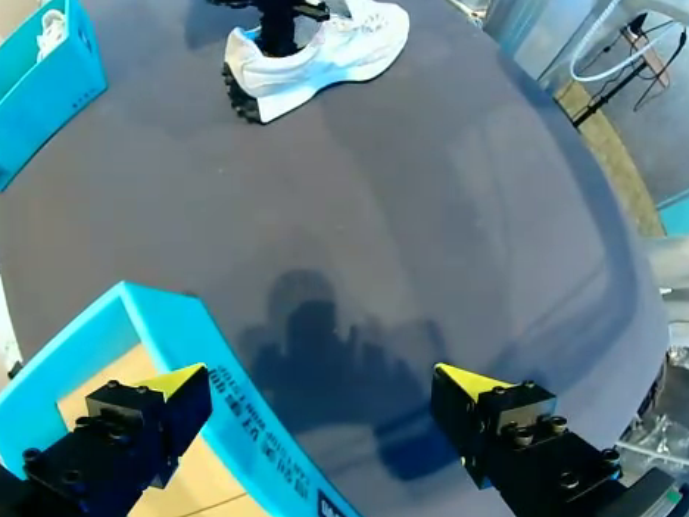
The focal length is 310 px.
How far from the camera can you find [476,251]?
347 mm

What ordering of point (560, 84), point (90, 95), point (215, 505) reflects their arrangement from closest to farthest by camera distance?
point (215, 505) < point (90, 95) < point (560, 84)

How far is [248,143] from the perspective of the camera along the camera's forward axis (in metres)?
0.349

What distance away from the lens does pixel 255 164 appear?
1.129 feet

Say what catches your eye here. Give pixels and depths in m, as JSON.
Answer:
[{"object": "shoe", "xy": [326, 44], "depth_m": 0.290}, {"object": "box wall", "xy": [223, 377], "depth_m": 0.236}]

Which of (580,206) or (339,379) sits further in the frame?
(580,206)

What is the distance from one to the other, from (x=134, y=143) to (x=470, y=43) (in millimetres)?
572

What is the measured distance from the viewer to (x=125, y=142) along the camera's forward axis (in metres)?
0.336

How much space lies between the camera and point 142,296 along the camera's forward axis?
0.185m

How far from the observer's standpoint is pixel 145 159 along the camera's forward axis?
33.4 centimetres

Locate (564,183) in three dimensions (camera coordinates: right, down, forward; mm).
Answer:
(343, -112, 384)

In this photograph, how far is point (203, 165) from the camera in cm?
33.8

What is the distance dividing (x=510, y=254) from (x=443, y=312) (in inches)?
4.68

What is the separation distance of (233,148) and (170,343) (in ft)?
0.830

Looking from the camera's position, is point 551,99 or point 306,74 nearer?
point 306,74

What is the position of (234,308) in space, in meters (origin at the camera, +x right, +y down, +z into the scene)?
(-0.115, 0.053, 0.311)

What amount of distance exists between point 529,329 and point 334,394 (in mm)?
249

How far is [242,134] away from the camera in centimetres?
35.0
